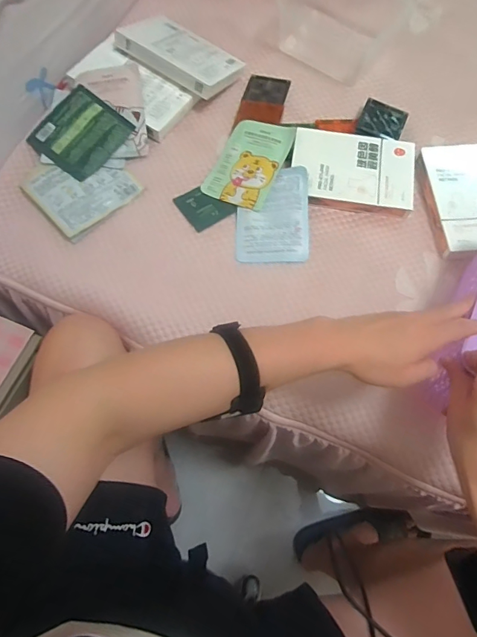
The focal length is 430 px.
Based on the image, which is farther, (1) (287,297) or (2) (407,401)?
(1) (287,297)

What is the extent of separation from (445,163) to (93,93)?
57.4 centimetres

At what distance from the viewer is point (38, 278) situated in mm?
626

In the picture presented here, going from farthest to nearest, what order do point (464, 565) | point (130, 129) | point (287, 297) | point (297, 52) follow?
point (297, 52) → point (130, 129) → point (287, 297) → point (464, 565)

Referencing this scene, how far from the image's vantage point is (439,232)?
64.8 centimetres

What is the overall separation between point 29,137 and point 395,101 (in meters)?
0.621

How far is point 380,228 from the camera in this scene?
0.659 metres

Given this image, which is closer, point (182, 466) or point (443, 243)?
point (443, 243)

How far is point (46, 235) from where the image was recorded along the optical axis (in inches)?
25.01

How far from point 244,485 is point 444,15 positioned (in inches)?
53.51

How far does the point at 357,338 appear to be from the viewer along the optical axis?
42.0 centimetres

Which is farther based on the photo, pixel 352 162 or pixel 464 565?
pixel 352 162

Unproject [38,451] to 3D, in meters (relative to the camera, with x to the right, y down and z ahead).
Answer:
(-0.131, 0.087, 0.279)

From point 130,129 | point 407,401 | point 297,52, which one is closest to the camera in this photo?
point 407,401

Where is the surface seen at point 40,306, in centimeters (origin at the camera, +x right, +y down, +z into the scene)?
(-29.2, -1.7, 62.6)

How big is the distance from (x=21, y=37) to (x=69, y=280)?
357 millimetres

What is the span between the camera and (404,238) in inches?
25.75

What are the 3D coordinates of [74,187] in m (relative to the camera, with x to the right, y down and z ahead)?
(-0.252, -0.201, 0.654)

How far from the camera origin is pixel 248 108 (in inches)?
29.29

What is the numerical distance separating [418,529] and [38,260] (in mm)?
900

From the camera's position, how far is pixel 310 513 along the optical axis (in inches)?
57.08

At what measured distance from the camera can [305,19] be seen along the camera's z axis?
824mm

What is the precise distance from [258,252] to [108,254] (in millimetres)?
221
